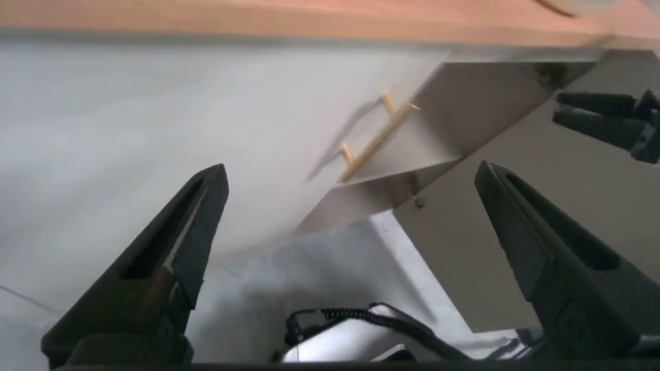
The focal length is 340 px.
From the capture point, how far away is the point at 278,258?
35.05 inches

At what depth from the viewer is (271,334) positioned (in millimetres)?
804

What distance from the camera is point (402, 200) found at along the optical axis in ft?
3.107

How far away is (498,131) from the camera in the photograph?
67.4 cm

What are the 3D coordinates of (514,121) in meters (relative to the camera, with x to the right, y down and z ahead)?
(0.355, -0.132, 0.643)

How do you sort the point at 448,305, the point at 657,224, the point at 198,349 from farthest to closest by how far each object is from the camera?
1. the point at 448,305
2. the point at 198,349
3. the point at 657,224

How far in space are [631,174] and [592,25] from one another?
12.44 inches

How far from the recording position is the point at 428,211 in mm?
877

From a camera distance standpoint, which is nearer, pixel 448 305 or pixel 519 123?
pixel 519 123

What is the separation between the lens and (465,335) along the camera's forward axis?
104.9cm

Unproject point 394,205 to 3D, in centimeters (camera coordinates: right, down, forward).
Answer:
(18.2, 4.5, 94.9)

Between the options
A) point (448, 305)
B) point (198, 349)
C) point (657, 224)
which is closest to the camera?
point (657, 224)

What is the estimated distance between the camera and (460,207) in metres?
0.788

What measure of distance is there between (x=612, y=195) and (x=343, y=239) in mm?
634

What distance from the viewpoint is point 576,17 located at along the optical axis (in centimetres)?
31.3

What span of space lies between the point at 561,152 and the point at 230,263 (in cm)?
71.8

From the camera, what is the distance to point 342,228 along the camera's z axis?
39.96 inches

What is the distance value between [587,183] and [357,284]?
1.978 feet

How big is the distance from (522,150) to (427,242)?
1.226ft

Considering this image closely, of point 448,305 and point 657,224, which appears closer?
point 657,224

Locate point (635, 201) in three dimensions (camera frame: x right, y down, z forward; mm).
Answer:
(476, 19, 515)

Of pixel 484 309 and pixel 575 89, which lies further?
pixel 484 309

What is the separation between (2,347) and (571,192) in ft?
2.952
